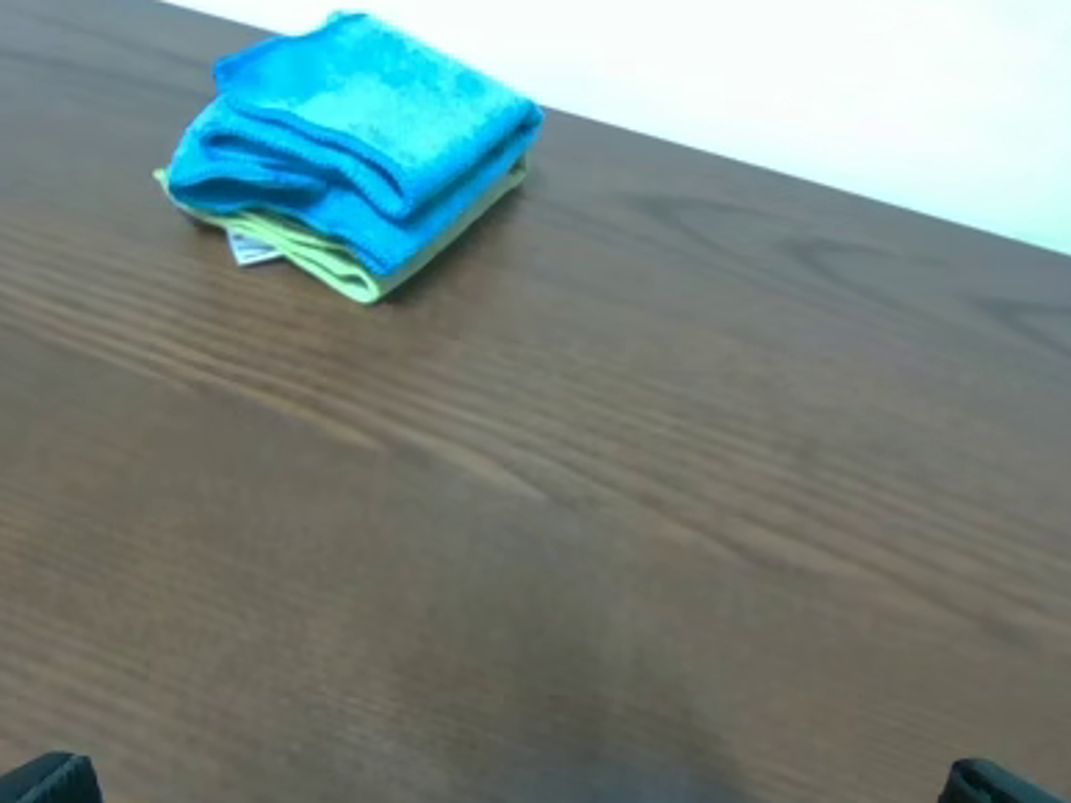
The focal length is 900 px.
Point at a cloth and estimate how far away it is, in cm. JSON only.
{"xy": [358, 137], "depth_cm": 35.1}
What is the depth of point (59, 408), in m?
0.314
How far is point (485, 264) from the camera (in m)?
0.431
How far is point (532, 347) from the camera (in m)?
0.389
